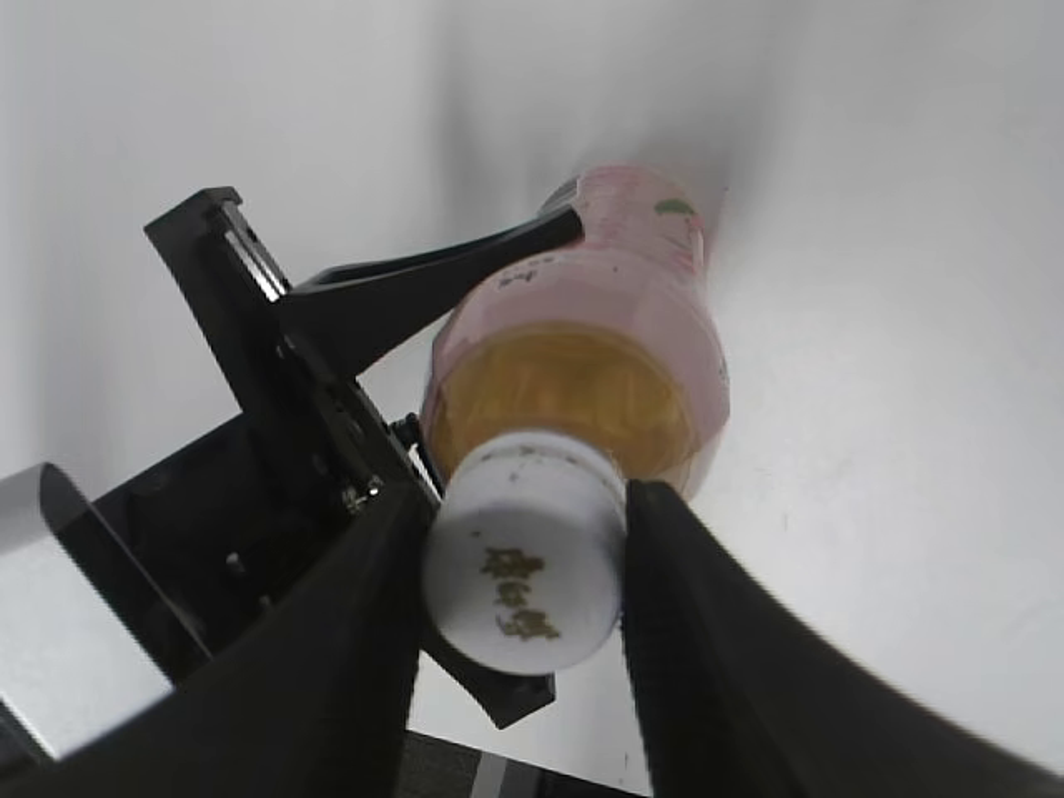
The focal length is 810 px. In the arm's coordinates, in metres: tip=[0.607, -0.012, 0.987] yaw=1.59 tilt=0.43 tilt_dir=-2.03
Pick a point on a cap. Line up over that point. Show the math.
Cap: at (524, 574)
Where the gripper would land: (528, 540)
Gap right in the picture ≈ 0.004 m
Gap up in the picture ≈ 0.000 m
Picture right, in the arm's axes = (cos(yaw), sin(yaw)) = (cos(1.59), sin(1.59)) = (-0.019, 1.000)
Picture up, in the arm's axes = (-sin(yaw), cos(yaw)) = (-1.000, -0.019)
Move = gap right * picture right + gap up * picture up = 0.004 * (-0.019, 1.000) + 0.000 * (-1.000, -0.019) = (0.000, 0.004) m
Target = tip + move = (0.607, -0.012) + (0.000, 0.004) = (0.607, -0.008) m
Length of the move = sqrt(0.000^2 + 0.004^2) = 0.004 m
Lined up before moving (within 0.02 m)? 0.004 < 0.02, so yes
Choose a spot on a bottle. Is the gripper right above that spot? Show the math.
Bottle: at (582, 356)
Where the gripper would land: (528, 540)
Gap right in the picture ≈ -0.001 m
Gap up in the picture ≈ 0.023 m
Picture right, in the arm's axes = (cos(yaw), sin(yaw)) = (cos(1.59), sin(1.59)) = (-0.019, 1.000)
Picture up, in the arm's axes = (-sin(yaw), cos(yaw)) = (-1.000, -0.019)
Move = gap right * picture right + gap up * picture up = -0.001 * (-0.019, 1.000) + 0.023 * (-1.000, -0.019) = (-0.023, -0.001) m
Target = tip + move = (0.607, -0.012) + (-0.023, -0.001) = (0.584, -0.013) m
Length of the move = sqrt((-0.023)^2 + (-0.001)^2) = 0.023 m
Lined up (within 0.02 m)? 0.023 >= 0.02, so no
